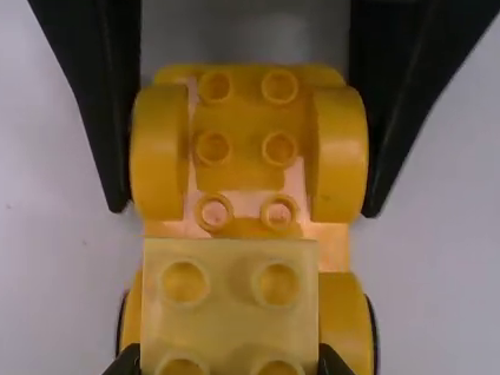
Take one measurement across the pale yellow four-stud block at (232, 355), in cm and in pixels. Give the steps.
Real span ≈ 3.2 cm
Opposite edges: (140, 354), (316, 356)
Span in pixels = √((316 - 140)² + (356 - 354)²) = 176 px
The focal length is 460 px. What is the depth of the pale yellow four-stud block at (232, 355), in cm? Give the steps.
Depth = focal length × real span / span in pixels = 460 × 3.2 / 176 = 8.4 cm
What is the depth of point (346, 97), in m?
0.103
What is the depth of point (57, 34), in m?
0.090
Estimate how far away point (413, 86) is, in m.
0.099
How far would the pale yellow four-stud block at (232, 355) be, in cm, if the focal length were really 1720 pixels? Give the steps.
Depth = focal length × real span / span in pixels = 1720 × 3.2 / 176 = 31.3 cm
